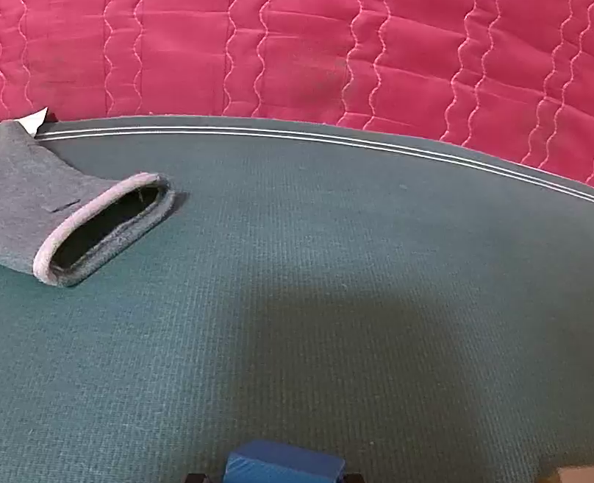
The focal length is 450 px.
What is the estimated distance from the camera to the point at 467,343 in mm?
187

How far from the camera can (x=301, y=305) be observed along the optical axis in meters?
0.189

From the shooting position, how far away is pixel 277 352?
165 mm

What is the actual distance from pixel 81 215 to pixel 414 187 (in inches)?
8.59

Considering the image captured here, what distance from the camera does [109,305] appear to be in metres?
0.174

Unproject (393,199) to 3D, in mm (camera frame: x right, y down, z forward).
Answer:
(62, -29, 288)

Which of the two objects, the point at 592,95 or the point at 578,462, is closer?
the point at 578,462

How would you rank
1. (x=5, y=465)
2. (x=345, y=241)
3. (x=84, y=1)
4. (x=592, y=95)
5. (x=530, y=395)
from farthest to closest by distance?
(x=592, y=95)
(x=84, y=1)
(x=345, y=241)
(x=530, y=395)
(x=5, y=465)

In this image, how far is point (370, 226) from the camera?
10.00 inches

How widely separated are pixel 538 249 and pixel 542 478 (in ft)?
0.588

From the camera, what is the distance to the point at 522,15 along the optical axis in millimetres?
355

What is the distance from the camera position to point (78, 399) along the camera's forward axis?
0.135 metres

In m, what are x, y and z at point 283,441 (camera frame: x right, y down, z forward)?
(-0.004, 0.063, 0.133)

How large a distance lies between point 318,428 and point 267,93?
1.006 ft

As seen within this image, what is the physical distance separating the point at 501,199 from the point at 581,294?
108 mm

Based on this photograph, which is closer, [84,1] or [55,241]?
[55,241]

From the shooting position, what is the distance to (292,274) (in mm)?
207

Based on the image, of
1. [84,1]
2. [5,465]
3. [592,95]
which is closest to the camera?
[5,465]

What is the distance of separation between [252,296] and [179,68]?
25.1cm

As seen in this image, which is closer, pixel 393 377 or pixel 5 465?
pixel 5 465

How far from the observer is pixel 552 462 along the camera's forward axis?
0.139m

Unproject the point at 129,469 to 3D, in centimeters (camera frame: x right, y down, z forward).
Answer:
(-5.1, 6.6, 11.7)

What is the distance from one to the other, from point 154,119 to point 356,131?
0.170 metres
